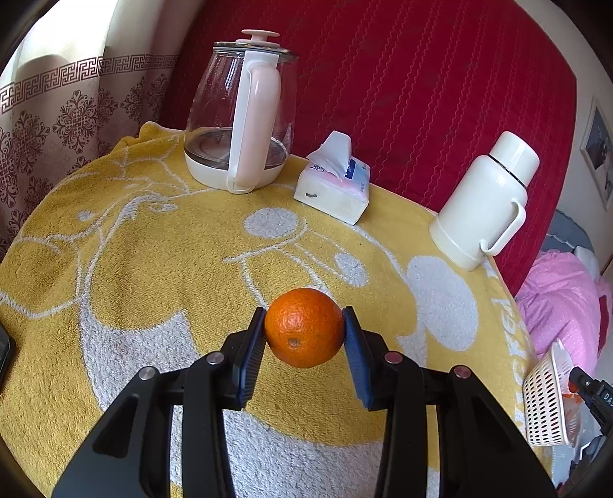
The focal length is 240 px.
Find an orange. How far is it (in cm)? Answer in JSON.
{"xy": [303, 322], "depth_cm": 9.9}
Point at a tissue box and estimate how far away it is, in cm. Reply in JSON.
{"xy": [341, 197], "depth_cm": 29.0}
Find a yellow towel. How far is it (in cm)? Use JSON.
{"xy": [137, 265], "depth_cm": 16.5}
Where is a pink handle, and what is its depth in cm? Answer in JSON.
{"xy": [264, 83], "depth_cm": 16.0}
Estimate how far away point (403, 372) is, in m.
0.068
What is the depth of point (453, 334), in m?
0.225
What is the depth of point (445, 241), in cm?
34.9
